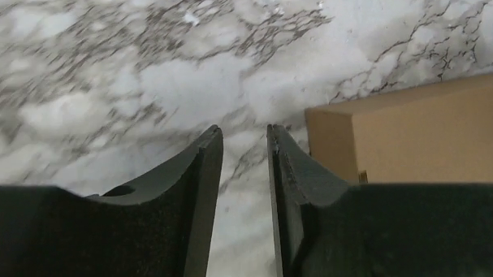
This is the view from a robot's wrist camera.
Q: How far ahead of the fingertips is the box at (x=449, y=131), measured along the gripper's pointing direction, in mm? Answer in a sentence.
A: The gripper's remaining advance to be level with the box at (x=449, y=131) is 17 mm.
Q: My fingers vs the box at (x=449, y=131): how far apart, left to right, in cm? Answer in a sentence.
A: With respect to the gripper tips, the lateral displacement of the box at (x=449, y=131) is 11.6 cm right.
